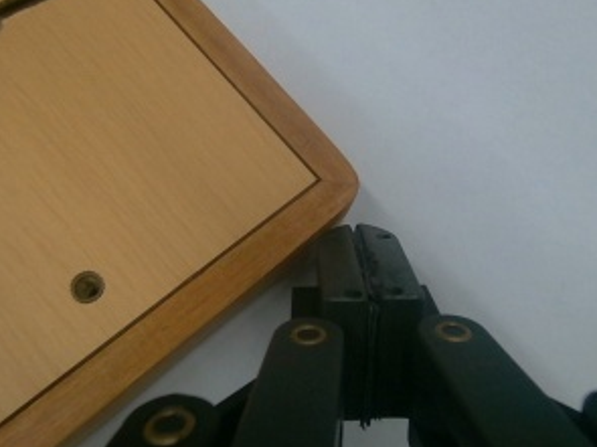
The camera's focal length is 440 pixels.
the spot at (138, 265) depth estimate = 9.0 centimetres
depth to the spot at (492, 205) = 12.8 centimetres
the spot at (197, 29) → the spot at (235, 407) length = 8.9 centimetres
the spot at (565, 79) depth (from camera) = 14.6 centimetres
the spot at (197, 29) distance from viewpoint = 10.9 centimetres
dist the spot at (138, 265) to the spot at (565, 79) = 14.7 centimetres
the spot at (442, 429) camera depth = 6.1 centimetres
